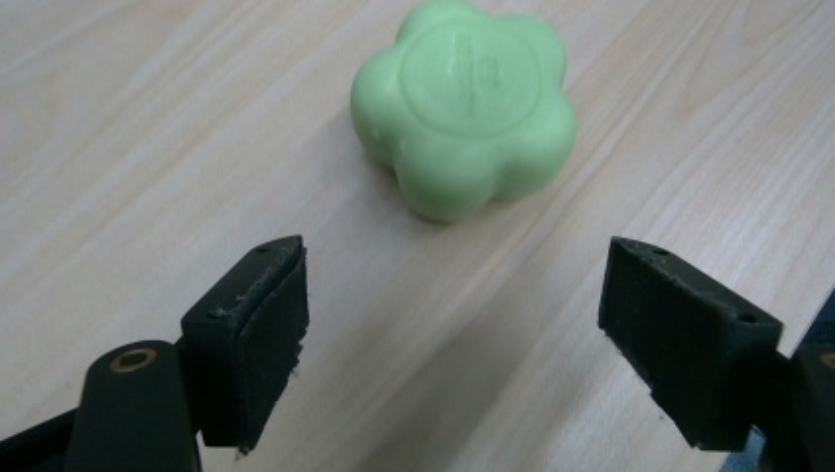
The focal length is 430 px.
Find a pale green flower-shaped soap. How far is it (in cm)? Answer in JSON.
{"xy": [461, 113], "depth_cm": 11.2}
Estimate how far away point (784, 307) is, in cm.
13.3
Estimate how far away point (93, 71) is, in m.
0.16
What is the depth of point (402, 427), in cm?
12.5
